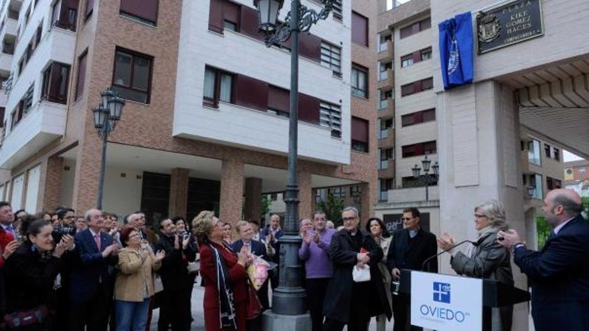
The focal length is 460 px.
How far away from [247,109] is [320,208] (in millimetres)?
20532

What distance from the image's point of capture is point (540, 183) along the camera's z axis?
39906 mm

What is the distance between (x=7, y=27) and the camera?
33562mm

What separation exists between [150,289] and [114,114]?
22.3 feet

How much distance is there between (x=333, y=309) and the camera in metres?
5.91

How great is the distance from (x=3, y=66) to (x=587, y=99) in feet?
123

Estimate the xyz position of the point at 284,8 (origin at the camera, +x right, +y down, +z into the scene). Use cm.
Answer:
(-46, -699, 2047)

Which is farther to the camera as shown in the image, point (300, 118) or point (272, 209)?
point (272, 209)

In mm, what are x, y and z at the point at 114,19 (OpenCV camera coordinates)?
(-6342, -5150, 16266)

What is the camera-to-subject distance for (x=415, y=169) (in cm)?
2552

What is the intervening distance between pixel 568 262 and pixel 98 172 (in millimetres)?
15203

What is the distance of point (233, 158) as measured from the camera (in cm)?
1878

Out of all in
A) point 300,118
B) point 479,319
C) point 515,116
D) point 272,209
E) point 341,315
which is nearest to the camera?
point 479,319

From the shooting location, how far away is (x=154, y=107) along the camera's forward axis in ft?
55.4

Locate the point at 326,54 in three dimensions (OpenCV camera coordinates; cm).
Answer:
(158, -542, 2248)

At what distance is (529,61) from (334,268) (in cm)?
442

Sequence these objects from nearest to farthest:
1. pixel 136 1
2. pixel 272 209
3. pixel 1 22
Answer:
pixel 136 1 < pixel 1 22 < pixel 272 209

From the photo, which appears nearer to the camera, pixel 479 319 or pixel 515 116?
pixel 479 319

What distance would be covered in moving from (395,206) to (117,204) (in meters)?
14.0

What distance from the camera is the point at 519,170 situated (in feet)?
25.6

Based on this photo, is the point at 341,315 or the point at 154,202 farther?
the point at 154,202

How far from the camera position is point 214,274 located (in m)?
5.00

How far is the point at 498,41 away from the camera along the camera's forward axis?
297 inches
